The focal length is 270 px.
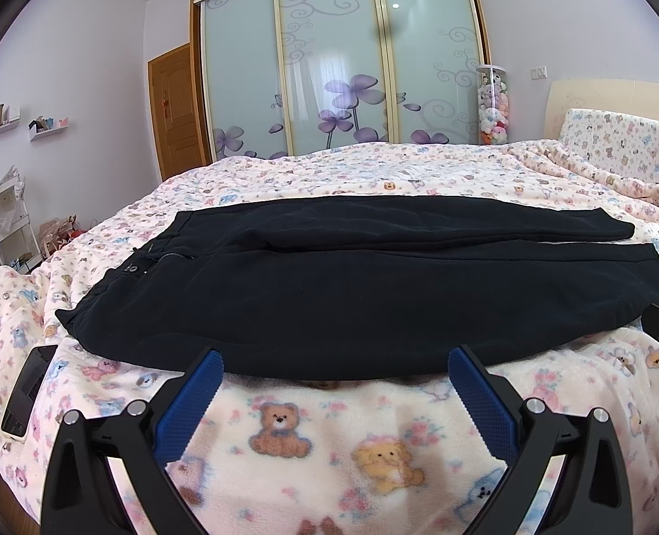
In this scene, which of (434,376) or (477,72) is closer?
(434,376)

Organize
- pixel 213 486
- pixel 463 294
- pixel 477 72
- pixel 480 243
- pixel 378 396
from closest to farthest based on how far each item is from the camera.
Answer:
pixel 213 486 < pixel 378 396 < pixel 463 294 < pixel 480 243 < pixel 477 72

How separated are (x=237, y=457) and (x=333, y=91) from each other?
231.5cm

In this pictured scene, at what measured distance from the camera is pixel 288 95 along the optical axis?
6.229ft

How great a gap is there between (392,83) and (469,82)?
2.236ft

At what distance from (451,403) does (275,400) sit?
10.4 centimetres

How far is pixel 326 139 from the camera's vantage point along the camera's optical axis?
206.8 centimetres

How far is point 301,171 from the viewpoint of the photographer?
944mm

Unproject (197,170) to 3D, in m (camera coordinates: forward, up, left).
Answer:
(0.973, 0.397, 0.538)

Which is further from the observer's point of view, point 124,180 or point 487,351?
point 124,180

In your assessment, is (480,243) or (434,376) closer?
(434,376)

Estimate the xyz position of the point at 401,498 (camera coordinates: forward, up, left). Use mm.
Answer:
(87, -104, -32)

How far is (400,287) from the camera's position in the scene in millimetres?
242

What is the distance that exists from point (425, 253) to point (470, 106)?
2.28 meters

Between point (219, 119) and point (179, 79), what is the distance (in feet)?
3.65

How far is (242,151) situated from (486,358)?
2.43 meters

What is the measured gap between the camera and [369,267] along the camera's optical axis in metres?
0.28

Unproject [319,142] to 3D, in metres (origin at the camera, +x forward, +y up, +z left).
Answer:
(2.083, 1.028, 0.083)

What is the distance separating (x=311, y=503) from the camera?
0.09 meters

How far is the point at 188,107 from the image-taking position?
7.655 ft

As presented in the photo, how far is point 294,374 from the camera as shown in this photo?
0.16m

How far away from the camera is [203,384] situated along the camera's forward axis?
8.8 centimetres

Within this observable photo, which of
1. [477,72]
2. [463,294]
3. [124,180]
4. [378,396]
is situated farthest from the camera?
[124,180]
